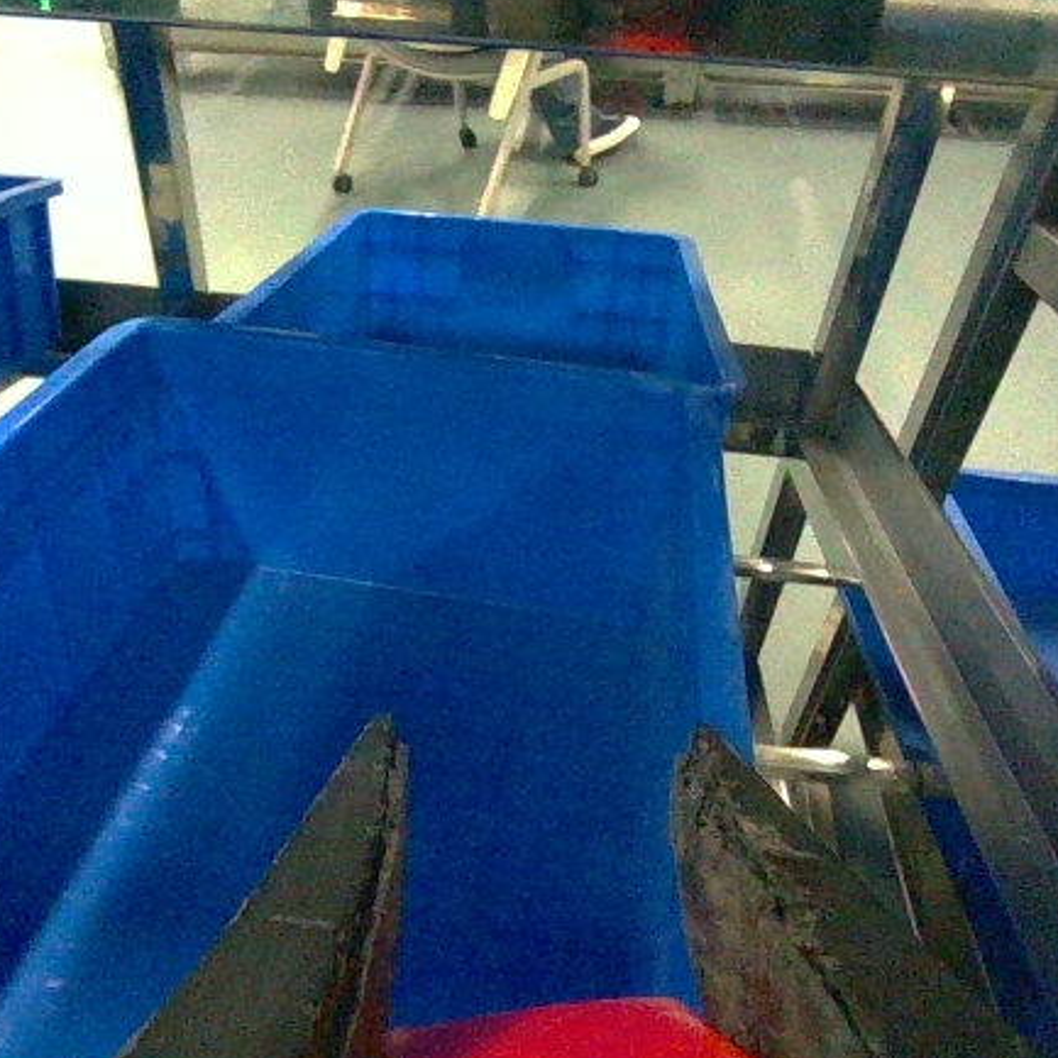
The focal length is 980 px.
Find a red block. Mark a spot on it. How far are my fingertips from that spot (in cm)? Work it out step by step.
Where the fingertips would meet: at (535, 749), depth: about 10.1 cm
Red block: at (568, 1051), depth: about 7.2 cm
Forward = object depth - fingertip depth = 7.2 - 10.1 = -2.9 cm
Right of the fingertips: about 0.0 cm
Down from the fingertips: about 1.6 cm
Distance = sqrt(forward^2 + right^2 + down^2) = sqrt((-2.9)^2 + 0.0^2 + 1.6^2) = 3.3 cm
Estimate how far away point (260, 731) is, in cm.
51.4
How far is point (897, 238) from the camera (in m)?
0.863
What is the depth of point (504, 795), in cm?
48.6
